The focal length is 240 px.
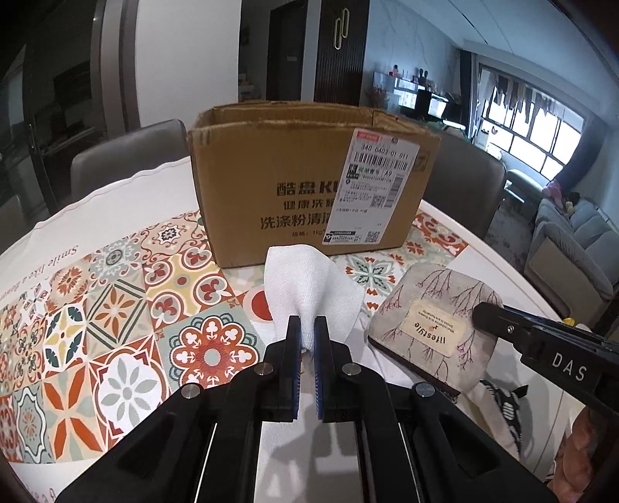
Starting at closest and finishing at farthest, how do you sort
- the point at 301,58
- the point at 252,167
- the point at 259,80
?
1. the point at 252,167
2. the point at 301,58
3. the point at 259,80

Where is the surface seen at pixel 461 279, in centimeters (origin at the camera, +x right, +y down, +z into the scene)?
(11.5, 1.2, 15.0)

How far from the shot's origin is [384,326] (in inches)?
6.88

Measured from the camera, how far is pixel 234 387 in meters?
0.067

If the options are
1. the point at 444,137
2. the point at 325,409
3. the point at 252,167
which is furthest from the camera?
the point at 444,137

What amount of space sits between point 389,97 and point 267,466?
11.164ft

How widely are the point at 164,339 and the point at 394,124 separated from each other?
34.7 centimetres

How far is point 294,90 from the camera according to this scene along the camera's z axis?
2313mm

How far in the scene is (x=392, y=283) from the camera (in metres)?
0.247

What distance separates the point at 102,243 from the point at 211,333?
25.9 centimetres

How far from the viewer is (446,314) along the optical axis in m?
0.148

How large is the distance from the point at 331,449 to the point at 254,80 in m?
4.022

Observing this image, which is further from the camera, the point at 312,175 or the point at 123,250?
the point at 123,250

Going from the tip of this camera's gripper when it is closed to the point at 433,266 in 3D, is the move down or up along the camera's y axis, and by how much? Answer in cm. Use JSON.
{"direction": "up", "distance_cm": 3.3}

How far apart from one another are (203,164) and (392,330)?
19.2 cm

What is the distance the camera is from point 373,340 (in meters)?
0.179

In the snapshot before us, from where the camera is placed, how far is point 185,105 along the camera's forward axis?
95.4cm

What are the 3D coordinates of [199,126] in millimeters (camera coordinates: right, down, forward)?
(-96, -123, 172)

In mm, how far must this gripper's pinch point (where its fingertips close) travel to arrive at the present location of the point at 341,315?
24

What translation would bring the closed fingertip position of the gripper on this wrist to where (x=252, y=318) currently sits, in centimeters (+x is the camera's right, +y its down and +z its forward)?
(-4.9, 1.4, 7.4)

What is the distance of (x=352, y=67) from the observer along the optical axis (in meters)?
1.952

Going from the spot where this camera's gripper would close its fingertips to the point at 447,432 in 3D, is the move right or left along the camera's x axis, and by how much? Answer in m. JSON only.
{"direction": "right", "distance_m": 0.042}

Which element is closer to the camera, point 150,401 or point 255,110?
point 150,401

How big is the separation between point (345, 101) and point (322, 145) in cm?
275.5

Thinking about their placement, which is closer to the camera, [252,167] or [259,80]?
[252,167]

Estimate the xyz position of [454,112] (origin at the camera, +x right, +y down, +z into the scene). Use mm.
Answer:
(2691, -2747, 3063)

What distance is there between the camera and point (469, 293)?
0.141 metres
